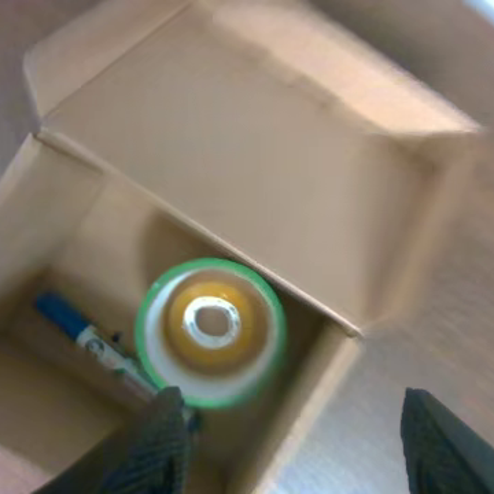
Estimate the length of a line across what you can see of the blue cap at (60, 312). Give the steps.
Real size ~ 3.7 cm
Edges: (40, 296), (81, 330)
Apparent size = sqrt((81 - 40)**2 + (330 - 296)**2) = 53 px
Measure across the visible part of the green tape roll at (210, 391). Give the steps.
Real size ~ 9.6 cm
Edges: (147, 293), (274, 369)
Apparent size = sqrt((274 - 147)**2 + (369 - 293)**2) = 148 px
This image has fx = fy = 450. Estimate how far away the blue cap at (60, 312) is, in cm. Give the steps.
Distance from the camera = focal length * real size / apparent size = 450 * 3.7 / 53 = 31.4 cm
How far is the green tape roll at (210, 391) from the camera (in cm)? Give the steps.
Distance from the camera = focal length * real size / apparent size = 450 * 9.6 / 148 = 29.2 cm
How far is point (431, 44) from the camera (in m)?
0.346
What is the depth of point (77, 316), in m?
0.306
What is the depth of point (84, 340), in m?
0.302
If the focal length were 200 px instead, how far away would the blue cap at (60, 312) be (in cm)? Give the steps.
Distance from the camera = focal length * real size / apparent size = 200 * 3.7 / 53 = 14.0 cm
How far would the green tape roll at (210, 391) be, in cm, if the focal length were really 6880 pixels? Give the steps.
Distance from the camera = focal length * real size / apparent size = 6880 * 9.6 / 148 = 446.3 cm
